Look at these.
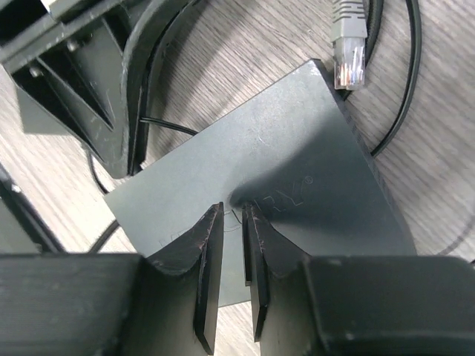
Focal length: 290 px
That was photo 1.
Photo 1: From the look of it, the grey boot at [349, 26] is 134 mm from the camera.
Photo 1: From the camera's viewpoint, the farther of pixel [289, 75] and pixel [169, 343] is pixel [289, 75].
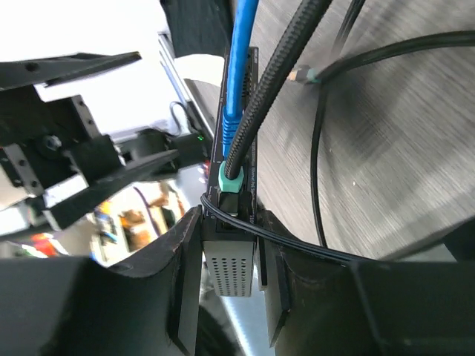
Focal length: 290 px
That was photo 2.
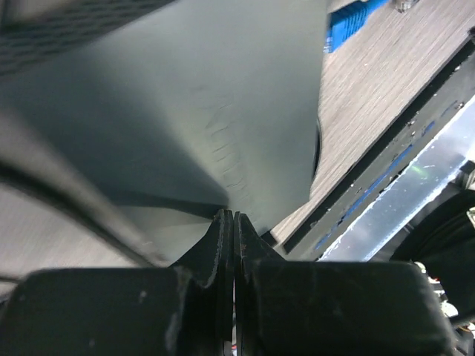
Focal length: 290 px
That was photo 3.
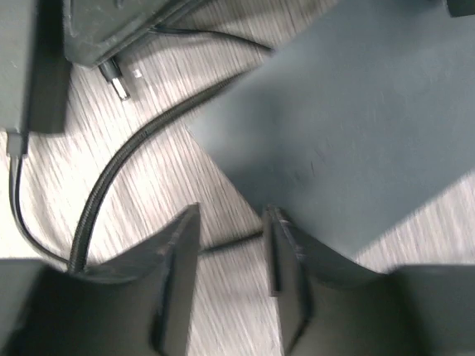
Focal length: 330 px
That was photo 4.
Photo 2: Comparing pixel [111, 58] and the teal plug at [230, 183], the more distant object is pixel [111, 58].
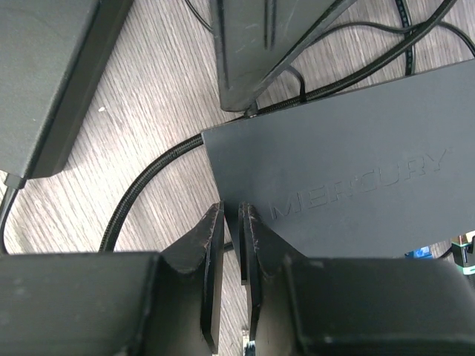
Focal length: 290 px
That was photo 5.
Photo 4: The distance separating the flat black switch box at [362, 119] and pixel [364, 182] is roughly 30 mm.
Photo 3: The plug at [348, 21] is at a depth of 124 mm.
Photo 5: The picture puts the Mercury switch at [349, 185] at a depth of 142 mm.
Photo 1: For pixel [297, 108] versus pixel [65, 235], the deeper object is pixel [65, 235].
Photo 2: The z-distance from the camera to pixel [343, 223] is 260 mm.
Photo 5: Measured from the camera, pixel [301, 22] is 110 mm away.
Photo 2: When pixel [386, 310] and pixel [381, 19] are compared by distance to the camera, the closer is pixel [386, 310].
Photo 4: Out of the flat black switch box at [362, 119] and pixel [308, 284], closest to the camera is pixel [308, 284].
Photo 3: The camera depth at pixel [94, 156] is 81 mm.
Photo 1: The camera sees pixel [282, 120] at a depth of 132 mm.
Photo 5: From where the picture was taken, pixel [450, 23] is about 168 mm away.
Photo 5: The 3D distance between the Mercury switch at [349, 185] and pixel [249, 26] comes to 86 mm.
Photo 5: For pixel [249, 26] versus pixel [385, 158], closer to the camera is pixel [249, 26].
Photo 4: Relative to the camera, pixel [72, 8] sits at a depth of 132 mm.
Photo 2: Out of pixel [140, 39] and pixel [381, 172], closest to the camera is pixel [381, 172].
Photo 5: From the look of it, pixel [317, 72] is 162 mm from the camera.
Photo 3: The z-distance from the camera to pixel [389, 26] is 176 mm.
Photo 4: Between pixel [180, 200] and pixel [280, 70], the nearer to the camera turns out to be pixel [280, 70].
